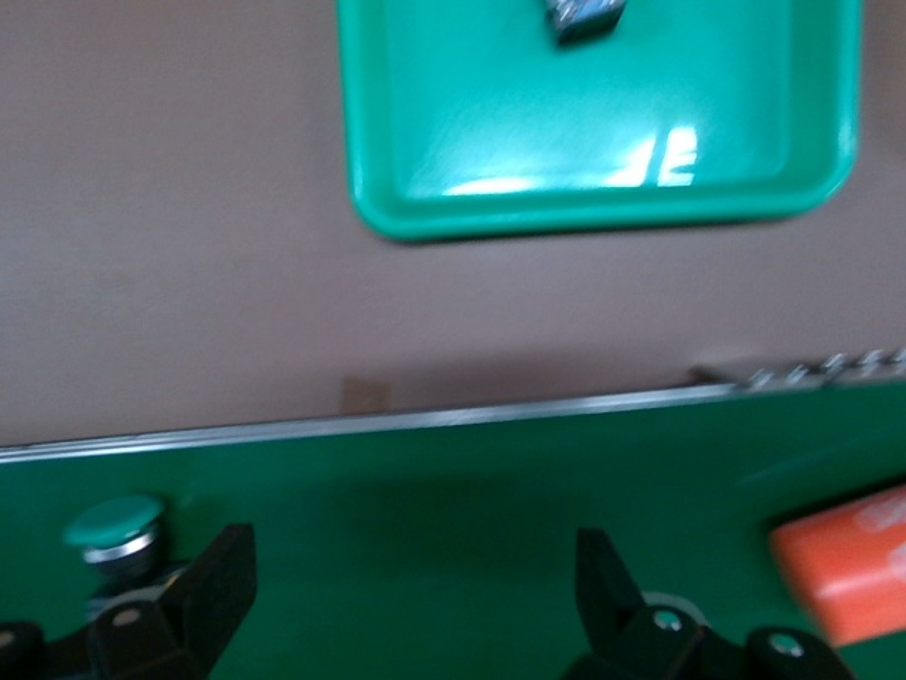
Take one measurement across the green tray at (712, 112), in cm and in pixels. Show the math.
True size ≈ 25.3 cm
Opposite edges: (346, 119), (855, 119)
Size in the image = 855 - 346 = 509 px
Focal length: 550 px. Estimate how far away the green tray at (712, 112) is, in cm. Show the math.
Distance from the camera = focal length * true size / size in the image = 550 * 25.3 / 509 = 27.3 cm
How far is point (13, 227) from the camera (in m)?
0.341
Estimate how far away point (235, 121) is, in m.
0.318
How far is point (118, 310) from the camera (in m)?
0.340
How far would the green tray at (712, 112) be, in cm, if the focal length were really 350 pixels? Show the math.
Distance from the camera = focal length * true size / size in the image = 350 * 25.3 / 509 = 17.4 cm
